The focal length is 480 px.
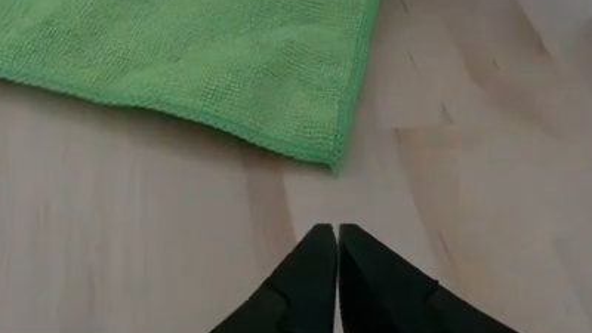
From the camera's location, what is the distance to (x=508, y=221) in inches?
6.89

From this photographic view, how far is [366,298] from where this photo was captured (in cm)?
7.7

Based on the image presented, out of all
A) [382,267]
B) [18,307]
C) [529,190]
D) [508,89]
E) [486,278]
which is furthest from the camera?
[508,89]

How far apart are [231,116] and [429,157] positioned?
0.078 meters

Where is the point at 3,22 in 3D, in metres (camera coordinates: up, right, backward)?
(0.059, -0.121, -0.197)

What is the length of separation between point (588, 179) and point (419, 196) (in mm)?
73

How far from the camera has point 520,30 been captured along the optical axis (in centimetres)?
23.2

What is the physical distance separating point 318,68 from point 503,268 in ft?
0.342

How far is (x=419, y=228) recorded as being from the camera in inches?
6.67

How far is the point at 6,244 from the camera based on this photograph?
150 mm

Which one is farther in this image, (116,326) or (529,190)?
(529,190)

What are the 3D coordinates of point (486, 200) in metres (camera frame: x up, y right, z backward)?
(-0.013, 0.071, -0.179)

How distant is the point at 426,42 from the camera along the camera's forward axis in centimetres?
22.1

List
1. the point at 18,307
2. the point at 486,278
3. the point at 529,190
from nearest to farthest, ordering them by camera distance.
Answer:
the point at 18,307
the point at 486,278
the point at 529,190

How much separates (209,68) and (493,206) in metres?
0.120

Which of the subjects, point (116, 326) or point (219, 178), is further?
point (219, 178)

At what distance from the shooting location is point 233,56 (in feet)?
0.634

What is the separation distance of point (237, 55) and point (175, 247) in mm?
82

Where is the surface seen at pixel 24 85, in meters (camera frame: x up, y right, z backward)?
(0.031, -0.103, -0.182)

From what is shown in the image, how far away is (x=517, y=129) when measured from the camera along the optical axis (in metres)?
0.199

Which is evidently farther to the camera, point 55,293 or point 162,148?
point 162,148

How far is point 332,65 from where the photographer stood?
7.92 inches

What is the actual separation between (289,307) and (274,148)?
0.112m
